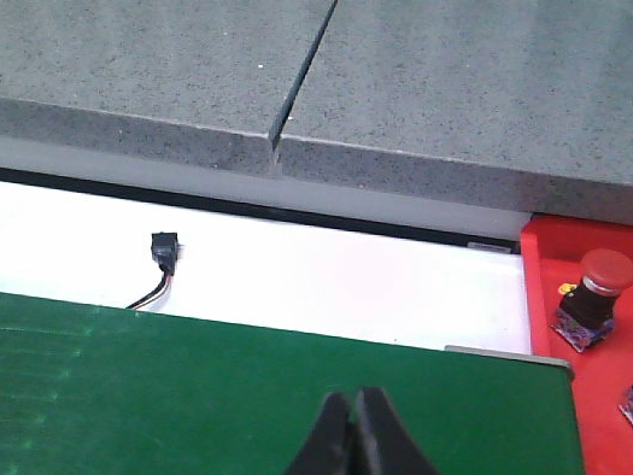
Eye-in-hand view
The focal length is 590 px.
is the red button at x=610, y=270 more right than the gripper fingers
Answer yes or no.
Answer:
yes
Looking down the gripper's axis, how far ahead of the tips is the red button at x=610, y=270?
Answer:
28.9 cm
